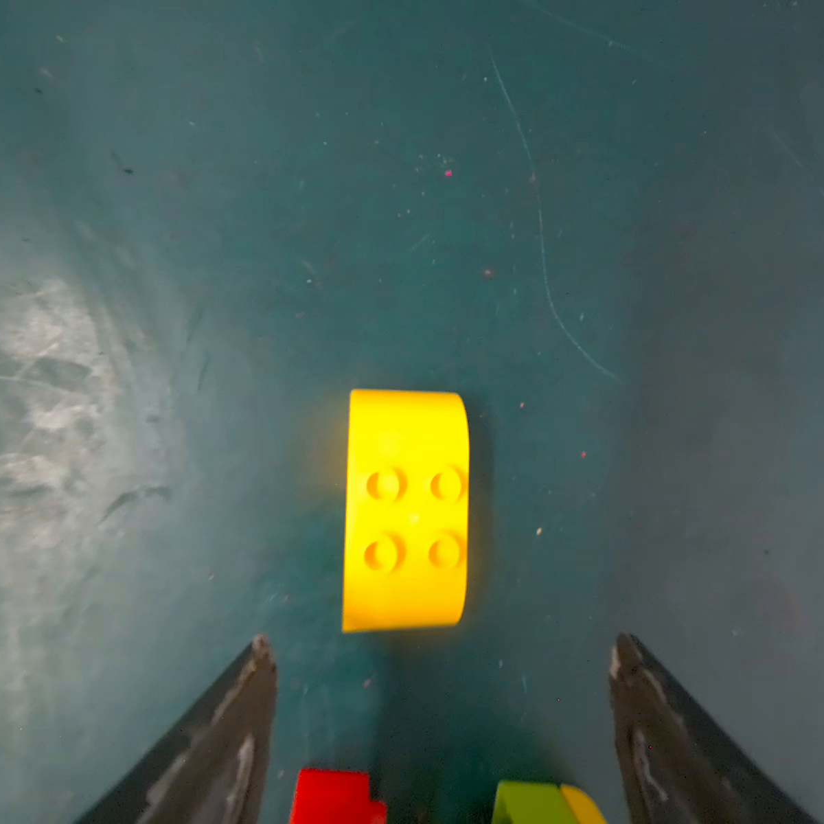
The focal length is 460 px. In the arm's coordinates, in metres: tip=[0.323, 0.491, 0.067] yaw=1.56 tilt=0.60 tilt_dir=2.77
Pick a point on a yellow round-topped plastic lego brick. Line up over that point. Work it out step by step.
Yellow round-topped plastic lego brick: pixel (404, 509)
Going straight down, the gripper lands at: (412, 625)
Gap right in the picture ≈ -0.003 m
Gap up in the picture ≈ 0.028 m
Picture right, in the arm's axes = (cos(yaw), sin(yaw)) = (cos(1.56), sin(1.56)) = (0.011, 1.000)
Picture up, in the arm's axes = (-sin(yaw), cos(yaw)) = (-1.000, 0.011)
Move = gap right · picture right + gap up · picture up = -0.003 · (0.011, 1.000) + 0.028 · (-1.000, 0.011) = (-0.028, -0.003) m
Goal = tip + move = (0.323, 0.491) + (-0.028, -0.003) = (0.295, 0.488) m
Distance to move = √((-0.028)² + (-0.003)²) = 0.028 m
Lined up to begin with (within 0.02 m)? 0.028 ≥ 0.02, so no
